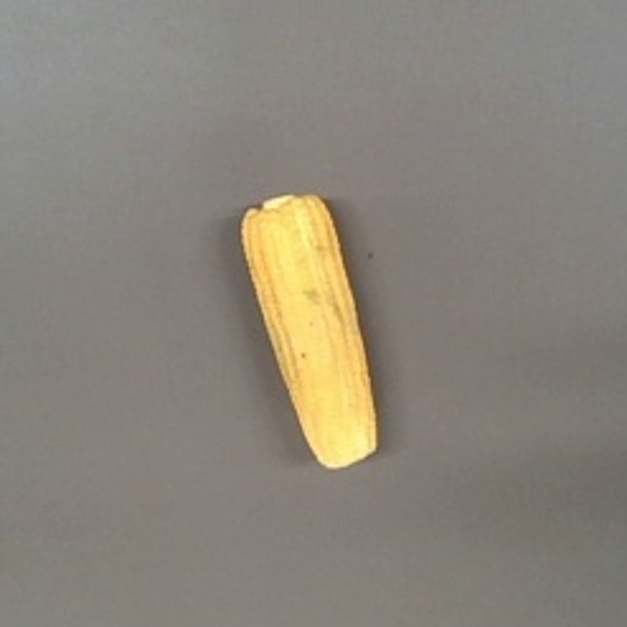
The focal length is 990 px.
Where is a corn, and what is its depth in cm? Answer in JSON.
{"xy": [290, 242], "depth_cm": 52.6}
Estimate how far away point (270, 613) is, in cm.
61.5
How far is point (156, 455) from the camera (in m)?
0.597
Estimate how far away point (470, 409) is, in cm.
58.7
